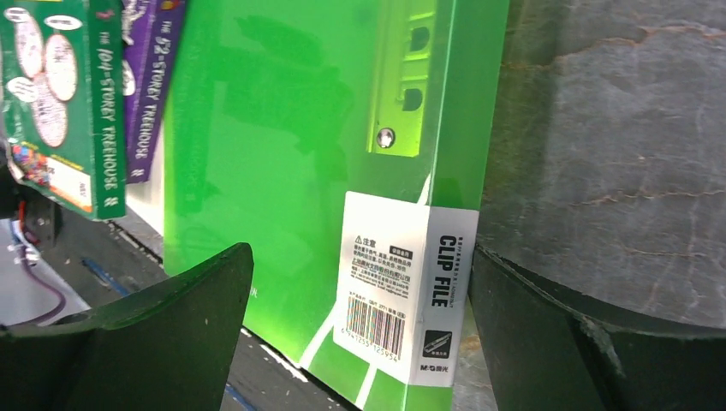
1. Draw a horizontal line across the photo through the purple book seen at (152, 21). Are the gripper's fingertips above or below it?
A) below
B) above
A) below
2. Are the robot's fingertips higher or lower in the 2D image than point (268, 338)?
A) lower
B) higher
B) higher
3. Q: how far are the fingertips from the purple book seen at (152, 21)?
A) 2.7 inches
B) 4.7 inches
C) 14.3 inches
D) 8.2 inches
D) 8.2 inches
